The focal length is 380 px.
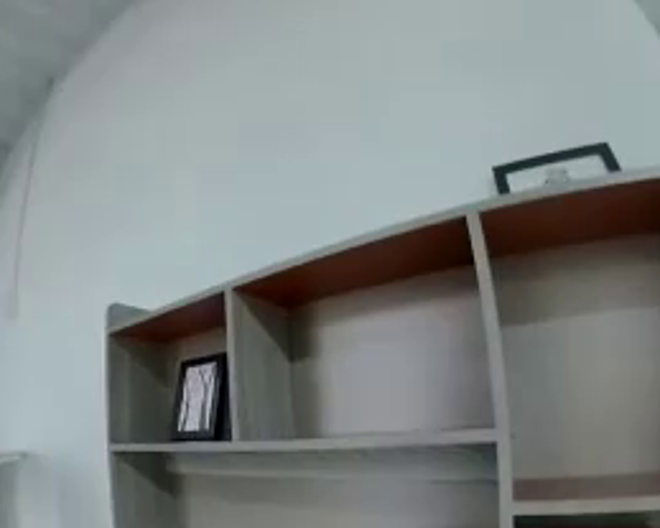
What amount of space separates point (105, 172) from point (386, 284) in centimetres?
96.7

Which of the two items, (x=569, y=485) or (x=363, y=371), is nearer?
(x=569, y=485)

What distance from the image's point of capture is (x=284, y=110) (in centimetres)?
75.3

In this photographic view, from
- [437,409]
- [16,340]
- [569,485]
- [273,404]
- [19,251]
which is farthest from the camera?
[19,251]

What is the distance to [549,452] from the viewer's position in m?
0.373

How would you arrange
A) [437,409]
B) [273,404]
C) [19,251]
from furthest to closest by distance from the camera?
[19,251], [273,404], [437,409]

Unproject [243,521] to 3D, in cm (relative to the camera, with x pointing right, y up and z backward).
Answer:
(-13.7, -41.0, -51.3)

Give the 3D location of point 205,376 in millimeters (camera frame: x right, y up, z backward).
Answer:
(-217, -187, -625)

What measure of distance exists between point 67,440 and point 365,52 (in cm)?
115.9

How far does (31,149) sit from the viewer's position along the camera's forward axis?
5.493 feet

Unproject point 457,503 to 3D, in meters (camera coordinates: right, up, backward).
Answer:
(0.165, -0.277, -0.396)

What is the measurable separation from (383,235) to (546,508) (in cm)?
30.2

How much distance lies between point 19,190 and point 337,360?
1937 mm

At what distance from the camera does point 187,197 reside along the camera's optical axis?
82.6 cm

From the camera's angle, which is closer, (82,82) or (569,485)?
(569,485)

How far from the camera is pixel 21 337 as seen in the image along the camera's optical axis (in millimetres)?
1165

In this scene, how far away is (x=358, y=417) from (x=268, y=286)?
0.215 metres

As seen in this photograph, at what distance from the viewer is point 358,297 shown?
0.555 meters

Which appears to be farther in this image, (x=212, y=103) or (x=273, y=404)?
(x=212, y=103)

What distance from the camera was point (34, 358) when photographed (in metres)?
1.060

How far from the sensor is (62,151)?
137.8cm

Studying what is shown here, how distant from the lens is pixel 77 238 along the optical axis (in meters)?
1.075

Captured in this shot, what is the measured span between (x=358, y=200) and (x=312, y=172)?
110 mm
